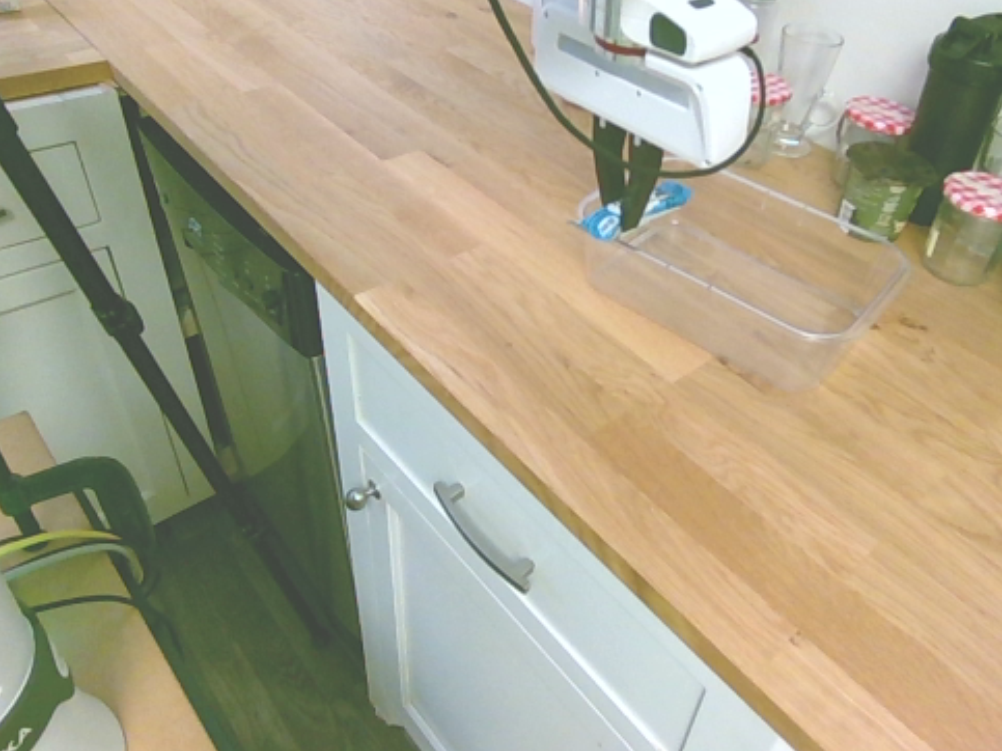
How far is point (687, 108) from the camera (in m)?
0.57
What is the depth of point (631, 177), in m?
0.66
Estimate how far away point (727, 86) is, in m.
0.55
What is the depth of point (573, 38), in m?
0.63
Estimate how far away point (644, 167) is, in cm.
64.4
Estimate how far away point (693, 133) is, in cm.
57.5
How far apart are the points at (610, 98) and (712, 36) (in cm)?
11.6
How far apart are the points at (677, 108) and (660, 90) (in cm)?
2.1
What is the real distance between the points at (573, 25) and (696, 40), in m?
0.13
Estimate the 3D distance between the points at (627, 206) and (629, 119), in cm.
8.2
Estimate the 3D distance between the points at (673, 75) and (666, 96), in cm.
1.8
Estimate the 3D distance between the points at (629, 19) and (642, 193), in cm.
15.8
